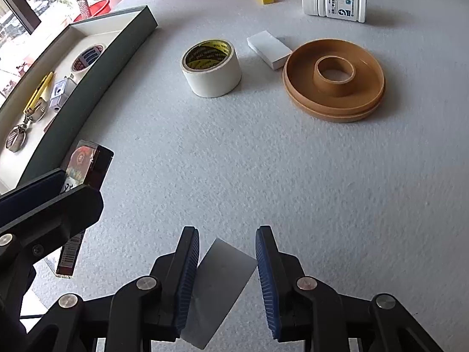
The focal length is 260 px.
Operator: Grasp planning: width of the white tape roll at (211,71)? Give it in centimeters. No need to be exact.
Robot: Around 4 centimeters
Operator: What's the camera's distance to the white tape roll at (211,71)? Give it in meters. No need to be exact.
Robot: Around 0.19 meters
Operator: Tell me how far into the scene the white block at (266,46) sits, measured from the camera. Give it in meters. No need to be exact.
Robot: Around 0.22 meters
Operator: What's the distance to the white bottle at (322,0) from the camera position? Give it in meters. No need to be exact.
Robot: Around 0.21 meters
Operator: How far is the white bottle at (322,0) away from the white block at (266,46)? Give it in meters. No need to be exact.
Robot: Around 0.09 meters
